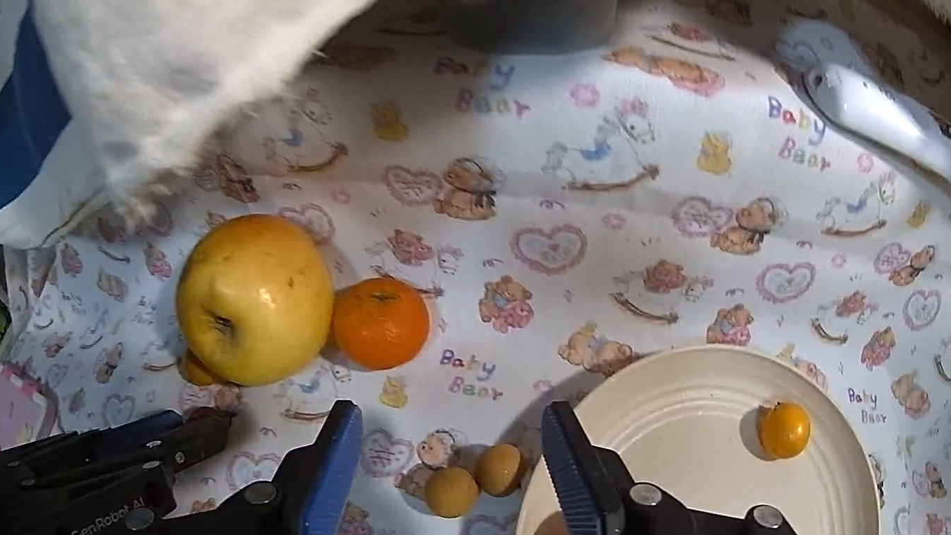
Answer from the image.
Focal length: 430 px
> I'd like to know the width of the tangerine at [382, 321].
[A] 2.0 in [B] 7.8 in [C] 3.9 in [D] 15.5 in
[A]
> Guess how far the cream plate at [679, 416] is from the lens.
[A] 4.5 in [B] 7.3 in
[B]
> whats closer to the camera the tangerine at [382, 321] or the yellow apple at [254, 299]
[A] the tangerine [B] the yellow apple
[B]
